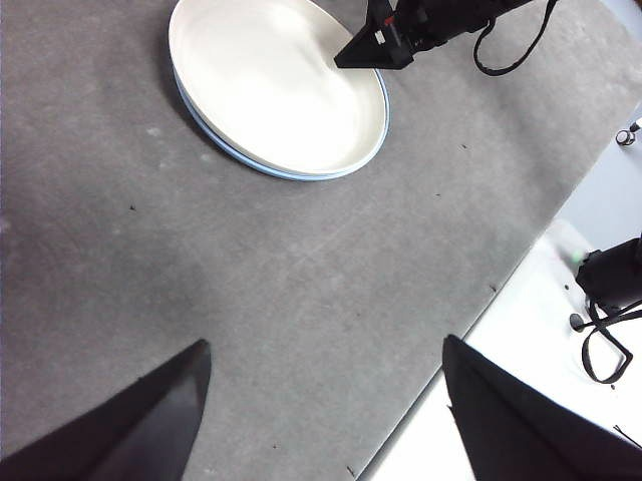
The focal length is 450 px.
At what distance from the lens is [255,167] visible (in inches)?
14.80

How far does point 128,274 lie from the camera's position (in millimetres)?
315

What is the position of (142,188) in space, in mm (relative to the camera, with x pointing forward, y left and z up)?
(342, 139, 39)

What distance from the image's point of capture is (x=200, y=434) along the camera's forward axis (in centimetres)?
29.8

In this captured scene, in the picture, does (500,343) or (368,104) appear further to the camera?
(368,104)

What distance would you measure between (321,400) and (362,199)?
182mm

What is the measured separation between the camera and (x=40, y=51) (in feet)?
1.148

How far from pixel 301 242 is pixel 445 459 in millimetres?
207

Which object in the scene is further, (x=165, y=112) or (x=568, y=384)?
(x=568, y=384)

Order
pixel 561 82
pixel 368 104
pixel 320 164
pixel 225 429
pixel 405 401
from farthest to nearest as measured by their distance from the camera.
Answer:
pixel 561 82
pixel 368 104
pixel 320 164
pixel 405 401
pixel 225 429

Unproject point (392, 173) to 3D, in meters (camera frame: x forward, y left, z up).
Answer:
(0.450, -0.063, 0.067)

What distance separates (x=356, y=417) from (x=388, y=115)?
28.0 centimetres

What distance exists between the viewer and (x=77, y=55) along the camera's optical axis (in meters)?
0.361

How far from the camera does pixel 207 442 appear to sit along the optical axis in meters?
0.298

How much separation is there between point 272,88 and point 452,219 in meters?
0.217

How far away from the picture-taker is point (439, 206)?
1.505 ft

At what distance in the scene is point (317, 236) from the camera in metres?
0.389

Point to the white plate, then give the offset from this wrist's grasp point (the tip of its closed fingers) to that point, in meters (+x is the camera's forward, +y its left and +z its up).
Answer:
[270,80], offset (0.304, 0.055, 0.180)
